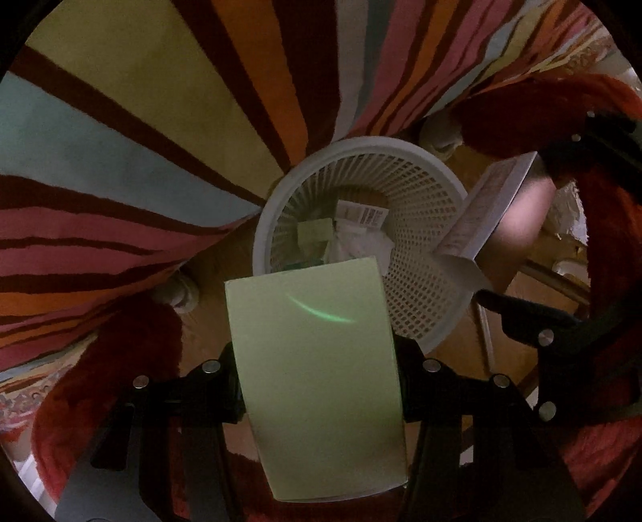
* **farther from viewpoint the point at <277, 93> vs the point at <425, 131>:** the point at <425, 131>
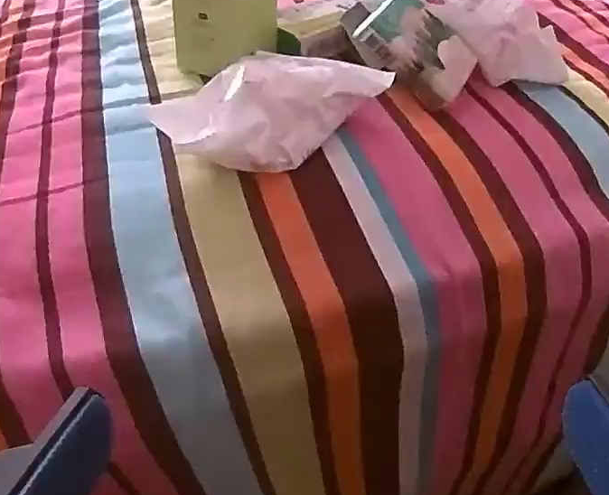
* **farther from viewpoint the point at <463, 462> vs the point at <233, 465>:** the point at <463, 462>
